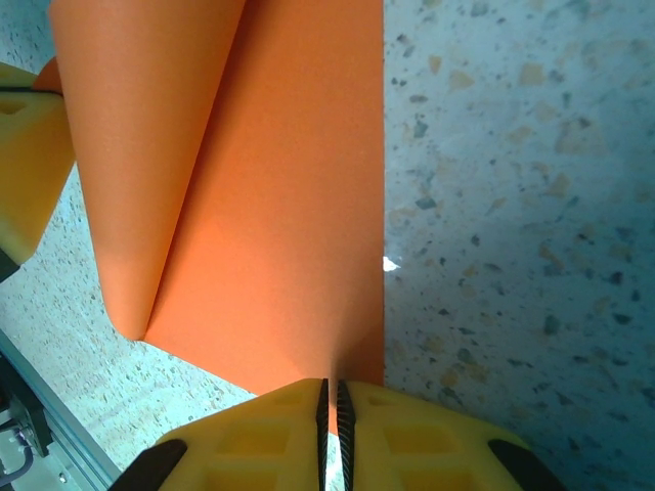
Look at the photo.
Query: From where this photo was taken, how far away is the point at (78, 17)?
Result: Close to 65 mm.
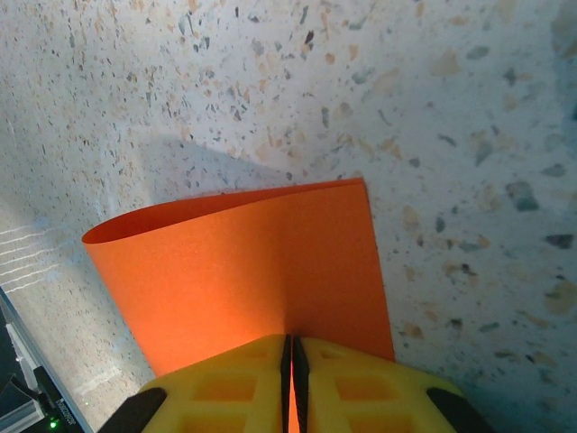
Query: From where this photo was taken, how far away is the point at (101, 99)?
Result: Close to 128 mm.
